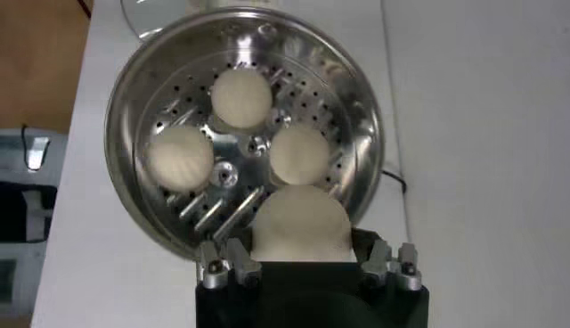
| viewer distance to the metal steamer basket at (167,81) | 38.2 cm. |
